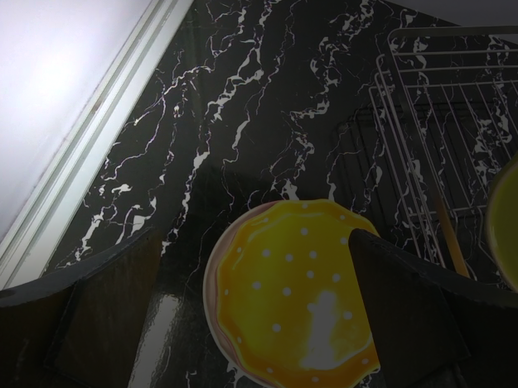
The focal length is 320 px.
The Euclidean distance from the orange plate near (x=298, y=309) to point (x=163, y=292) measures 15.1 centimetres.
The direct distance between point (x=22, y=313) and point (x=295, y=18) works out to 56.7 centimetres.
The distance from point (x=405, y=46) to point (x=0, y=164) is 59.8 centimetres.
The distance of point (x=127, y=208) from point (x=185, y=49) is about 25.5 centimetres.
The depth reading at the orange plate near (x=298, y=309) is 33.5 centimetres.
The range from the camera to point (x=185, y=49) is 48.1 centimetres.
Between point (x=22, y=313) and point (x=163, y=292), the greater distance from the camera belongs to point (x=163, y=292).
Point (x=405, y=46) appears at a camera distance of 53.0 centimetres.
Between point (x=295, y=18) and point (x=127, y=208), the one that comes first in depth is point (x=127, y=208).
